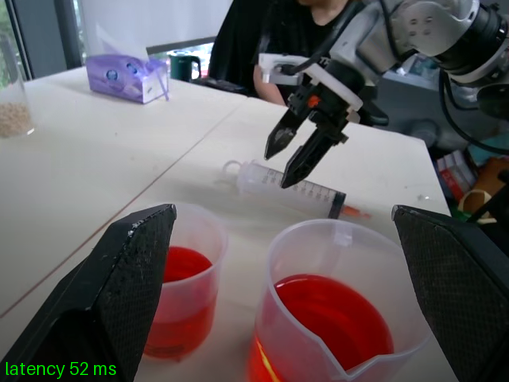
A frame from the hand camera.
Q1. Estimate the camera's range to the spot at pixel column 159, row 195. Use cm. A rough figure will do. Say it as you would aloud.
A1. thirty-eight centimetres

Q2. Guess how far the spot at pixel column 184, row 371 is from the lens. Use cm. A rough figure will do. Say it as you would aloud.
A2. twenty-two centimetres

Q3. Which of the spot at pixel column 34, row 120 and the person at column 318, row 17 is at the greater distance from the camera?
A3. the person at column 318, row 17

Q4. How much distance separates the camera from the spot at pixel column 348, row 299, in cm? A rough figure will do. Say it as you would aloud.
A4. twenty-three centimetres

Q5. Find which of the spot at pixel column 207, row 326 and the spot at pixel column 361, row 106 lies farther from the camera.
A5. the spot at pixel column 361, row 106

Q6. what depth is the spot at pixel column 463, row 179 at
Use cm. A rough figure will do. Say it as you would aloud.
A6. one hundred twenty-one centimetres

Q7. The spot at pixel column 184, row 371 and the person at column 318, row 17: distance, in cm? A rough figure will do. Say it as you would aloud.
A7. ninety-six centimetres

